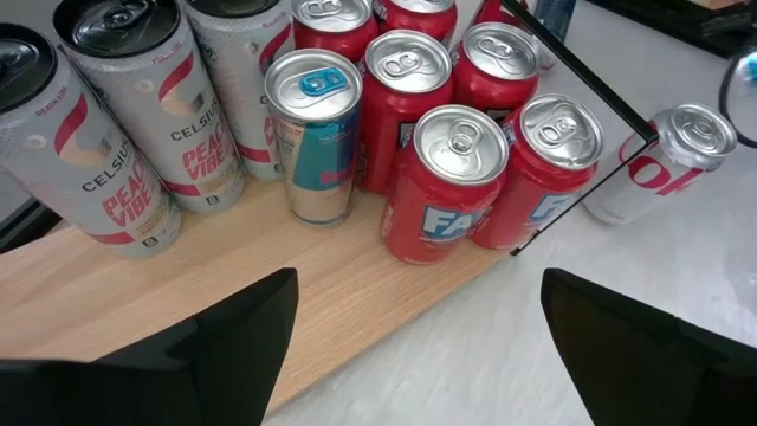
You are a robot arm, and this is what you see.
Q: How does the arm need to move the fingertips, in the gripper frame, to reach the blue-and-silver can?
A: 4.6cm left / 2.6cm up / 11.0cm forward
